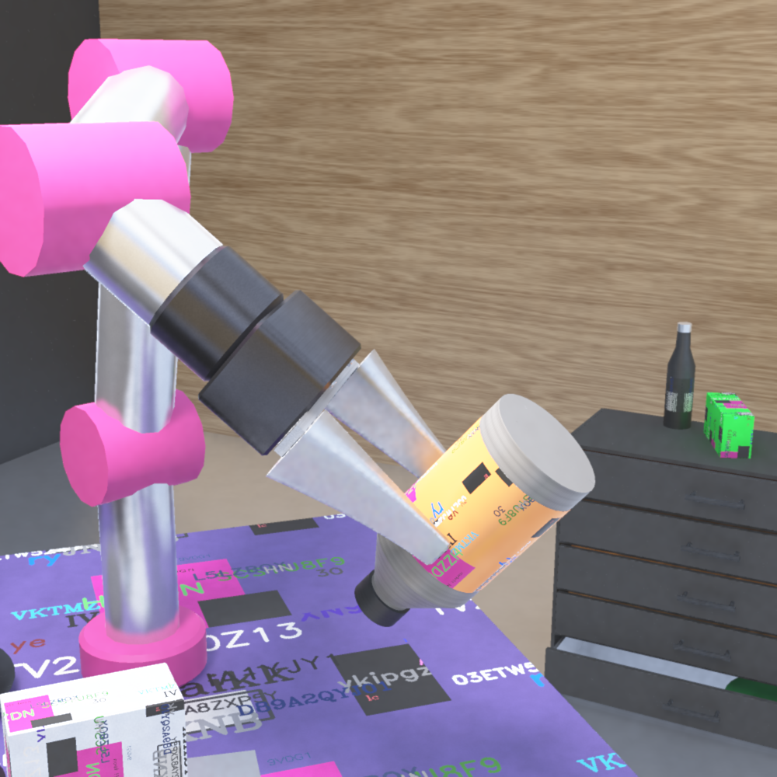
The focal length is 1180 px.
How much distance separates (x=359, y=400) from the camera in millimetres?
650

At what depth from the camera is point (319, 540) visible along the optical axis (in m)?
1.187

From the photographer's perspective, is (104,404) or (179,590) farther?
(179,590)

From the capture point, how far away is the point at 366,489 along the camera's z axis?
579mm

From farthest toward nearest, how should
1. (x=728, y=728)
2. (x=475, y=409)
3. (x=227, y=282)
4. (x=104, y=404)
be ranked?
(x=475, y=409), (x=728, y=728), (x=104, y=404), (x=227, y=282)

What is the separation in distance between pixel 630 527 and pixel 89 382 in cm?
250.1

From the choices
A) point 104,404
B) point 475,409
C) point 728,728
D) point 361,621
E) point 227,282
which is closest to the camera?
point 227,282

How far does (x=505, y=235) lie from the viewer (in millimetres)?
3623

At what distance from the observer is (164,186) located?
600mm

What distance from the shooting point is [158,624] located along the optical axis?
0.903m

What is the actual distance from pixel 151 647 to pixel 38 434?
3406mm

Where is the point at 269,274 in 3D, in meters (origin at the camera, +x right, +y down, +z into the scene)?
(-0.412, -0.393, 4.062)

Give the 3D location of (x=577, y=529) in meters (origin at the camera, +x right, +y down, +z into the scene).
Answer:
(0.403, 0.300, 2.504)

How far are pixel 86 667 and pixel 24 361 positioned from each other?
330.2 cm

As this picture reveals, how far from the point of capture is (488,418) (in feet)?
1.934

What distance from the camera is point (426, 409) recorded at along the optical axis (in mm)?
3898

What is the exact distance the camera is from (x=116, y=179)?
583 mm

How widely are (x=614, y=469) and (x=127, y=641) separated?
1.671m

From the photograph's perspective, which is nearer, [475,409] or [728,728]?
[728,728]

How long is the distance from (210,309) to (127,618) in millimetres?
392

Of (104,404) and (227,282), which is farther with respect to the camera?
(104,404)

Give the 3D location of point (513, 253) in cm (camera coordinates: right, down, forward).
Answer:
(38.6, -41.5, 362.4)

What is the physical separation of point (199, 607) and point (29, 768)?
19.94 inches
